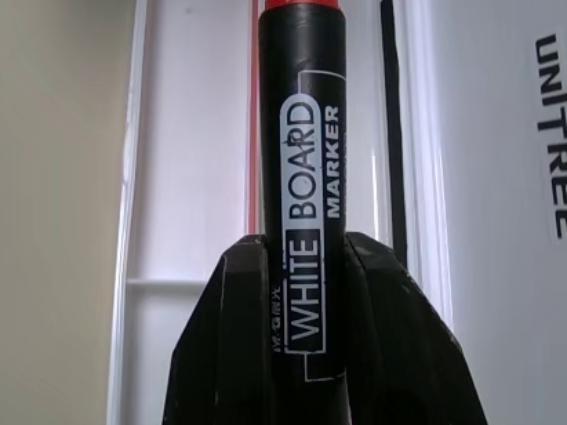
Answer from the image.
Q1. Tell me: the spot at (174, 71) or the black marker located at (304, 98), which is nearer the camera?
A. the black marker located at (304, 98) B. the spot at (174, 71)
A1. A

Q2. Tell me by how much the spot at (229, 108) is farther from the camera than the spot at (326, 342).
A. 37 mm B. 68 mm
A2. B

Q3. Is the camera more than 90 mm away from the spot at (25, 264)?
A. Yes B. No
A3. A

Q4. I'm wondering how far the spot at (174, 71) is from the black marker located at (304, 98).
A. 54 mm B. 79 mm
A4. B

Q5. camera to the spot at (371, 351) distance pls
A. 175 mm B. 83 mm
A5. B

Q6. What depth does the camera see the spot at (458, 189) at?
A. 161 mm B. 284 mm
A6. A

